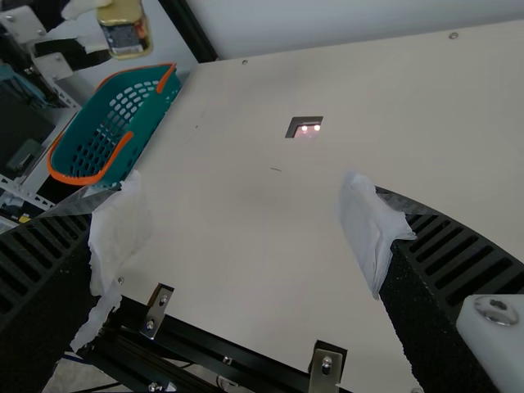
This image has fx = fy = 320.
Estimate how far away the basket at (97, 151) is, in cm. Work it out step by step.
Physical size ≈ 39.1 cm
Opposite edges: (70, 183), (166, 64)
Size in pixels = √((166 - 70)² + (183 - 64)²) = 153 px
Depth = focal length × physical size / size in pixels = 320 × 39.1 / 153 = 81.8 cm
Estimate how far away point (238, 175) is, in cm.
59.2
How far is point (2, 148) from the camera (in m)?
1.086
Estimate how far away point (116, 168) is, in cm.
70.0
